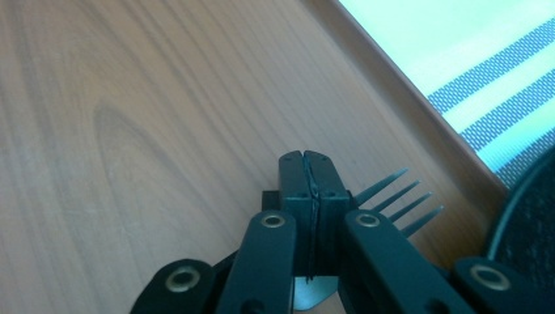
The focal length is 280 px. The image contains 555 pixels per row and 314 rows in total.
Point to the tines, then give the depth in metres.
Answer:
(395, 196), 0.117 metres

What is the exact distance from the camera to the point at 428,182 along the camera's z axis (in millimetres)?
122

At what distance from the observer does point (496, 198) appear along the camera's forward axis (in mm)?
116

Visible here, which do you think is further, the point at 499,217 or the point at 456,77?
the point at 456,77

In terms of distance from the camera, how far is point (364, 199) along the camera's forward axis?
0.104 meters

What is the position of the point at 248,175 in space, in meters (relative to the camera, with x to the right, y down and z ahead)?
(-0.012, 0.008, 0.118)

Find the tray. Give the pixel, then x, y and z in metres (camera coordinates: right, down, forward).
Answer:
[130, 131], at (-0.062, -0.011, 0.121)

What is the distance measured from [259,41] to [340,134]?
6.2 centimetres

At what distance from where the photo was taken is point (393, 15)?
157 mm

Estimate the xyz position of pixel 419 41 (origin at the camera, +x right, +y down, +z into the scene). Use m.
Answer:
(0.077, -0.063, 0.152)

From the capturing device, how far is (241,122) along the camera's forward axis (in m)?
0.126

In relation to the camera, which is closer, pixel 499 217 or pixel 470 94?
pixel 499 217

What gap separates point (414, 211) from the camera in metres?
0.117

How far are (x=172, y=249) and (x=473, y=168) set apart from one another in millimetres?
125

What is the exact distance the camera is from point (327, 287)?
3.43 inches

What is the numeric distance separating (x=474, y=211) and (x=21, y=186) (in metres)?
0.184

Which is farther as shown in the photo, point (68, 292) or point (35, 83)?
point (35, 83)

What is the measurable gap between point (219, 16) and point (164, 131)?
0.223ft

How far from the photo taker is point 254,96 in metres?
0.131
